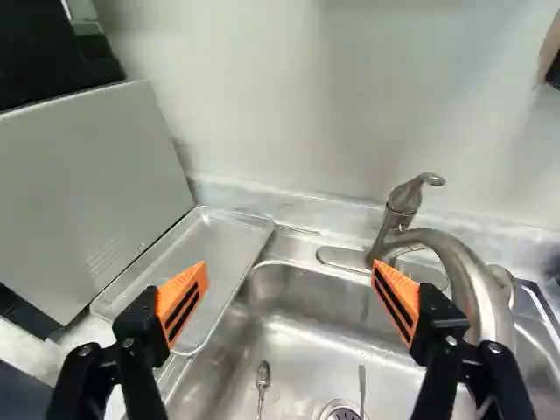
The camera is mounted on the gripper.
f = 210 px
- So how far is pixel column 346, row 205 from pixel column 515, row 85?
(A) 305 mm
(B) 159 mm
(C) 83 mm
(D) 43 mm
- (A) 305 mm
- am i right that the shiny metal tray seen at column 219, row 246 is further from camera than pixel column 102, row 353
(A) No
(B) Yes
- (B) Yes
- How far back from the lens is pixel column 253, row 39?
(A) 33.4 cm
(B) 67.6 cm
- (A) 33.4 cm
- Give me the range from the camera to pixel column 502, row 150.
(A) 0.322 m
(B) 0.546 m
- (A) 0.322 m
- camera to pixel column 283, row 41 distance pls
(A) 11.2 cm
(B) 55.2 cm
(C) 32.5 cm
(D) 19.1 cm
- (C) 32.5 cm
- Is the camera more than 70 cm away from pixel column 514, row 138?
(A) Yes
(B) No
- (B) No
